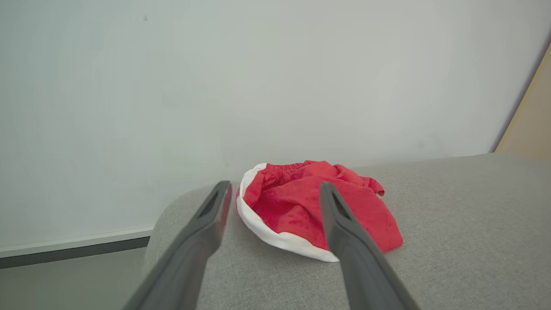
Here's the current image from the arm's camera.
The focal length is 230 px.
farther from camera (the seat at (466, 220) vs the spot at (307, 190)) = The seat at (466, 220)
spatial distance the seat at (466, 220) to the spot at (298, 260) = 251 millimeters
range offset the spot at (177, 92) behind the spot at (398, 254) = 279 millimeters
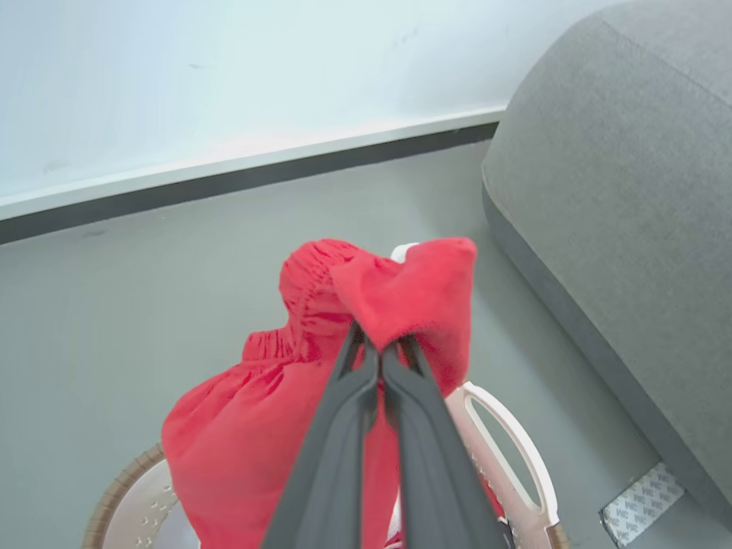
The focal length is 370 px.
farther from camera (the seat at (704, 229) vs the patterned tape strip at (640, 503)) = The patterned tape strip
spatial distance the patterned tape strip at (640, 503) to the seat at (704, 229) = 331 millimeters
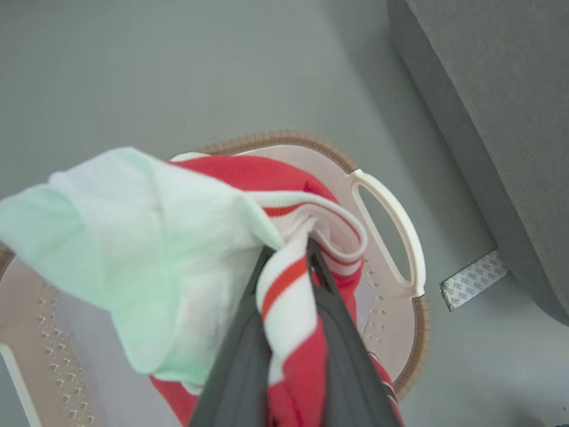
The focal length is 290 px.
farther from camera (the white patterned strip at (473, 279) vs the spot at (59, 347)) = The white patterned strip at (473, 279)
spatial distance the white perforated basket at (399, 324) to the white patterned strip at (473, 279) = 259 millimeters
